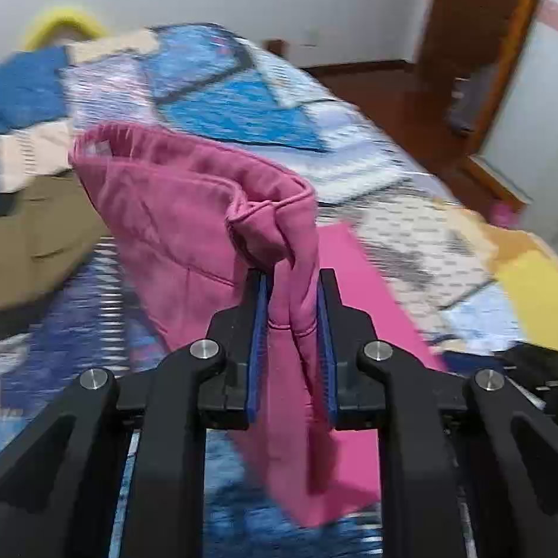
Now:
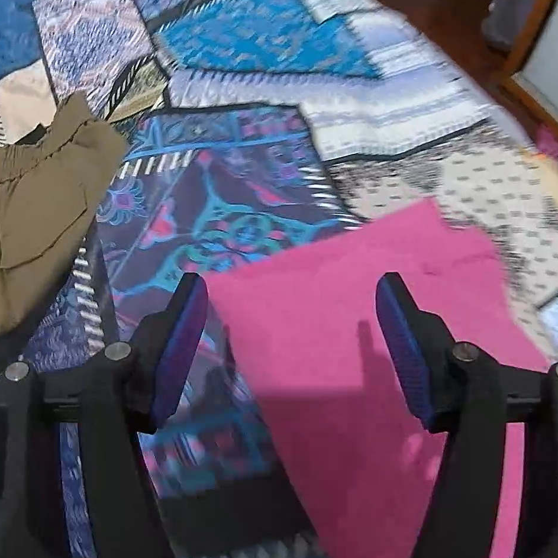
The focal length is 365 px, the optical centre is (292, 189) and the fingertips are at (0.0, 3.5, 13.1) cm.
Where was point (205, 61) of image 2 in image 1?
[195, 131]
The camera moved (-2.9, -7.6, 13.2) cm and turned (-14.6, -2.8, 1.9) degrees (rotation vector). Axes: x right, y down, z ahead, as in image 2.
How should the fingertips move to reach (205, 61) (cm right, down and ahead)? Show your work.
Same point in image 1: (195, 131)
Lens distortion: too large to triangulate
Estimated depth ~ 32.4 cm
Right of the camera ~ -8.3 cm
Down from the camera ~ -12.1 cm
From the fingertips = (right, down, depth) - fingertips = (-8.3, -12.1, 32.4) - (0.0, 3.5, 13.1) = (-8.3, -15.6, 19.3) cm
Between the fingers? no
